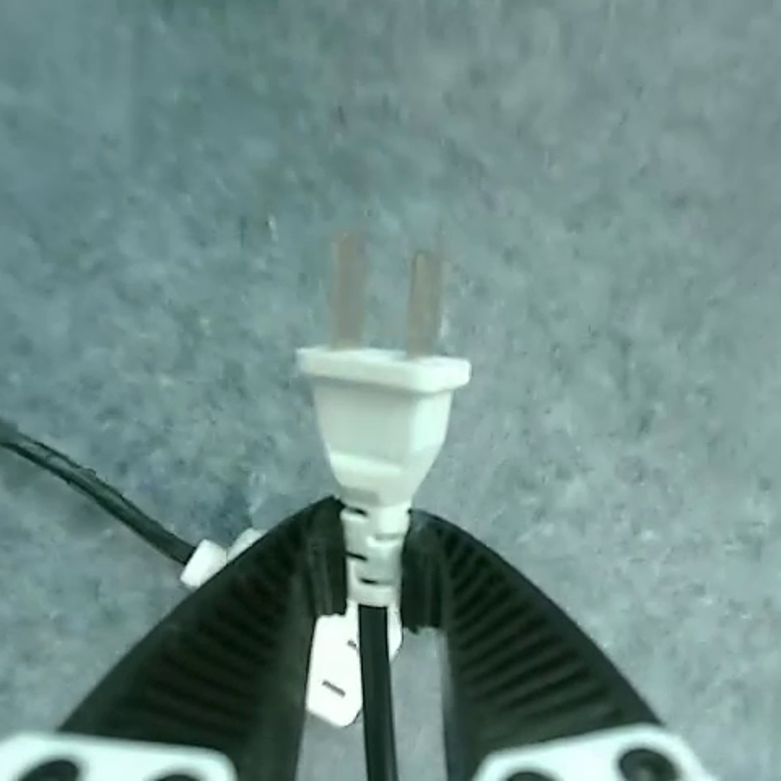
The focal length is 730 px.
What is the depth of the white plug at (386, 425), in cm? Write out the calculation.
Actual size ≈ 2.0 cm
Opposite edges: (314, 402), (443, 443)
Apparent size = sqrt((443 - 314)^2 + (443 - 402)^2) = 135 px
Distance from the camera = focal length * actual size / apparent size = 730 * 2.0 / 135 = 10.8 cm
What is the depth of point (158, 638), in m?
0.09
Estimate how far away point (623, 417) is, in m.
0.20
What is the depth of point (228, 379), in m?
0.20
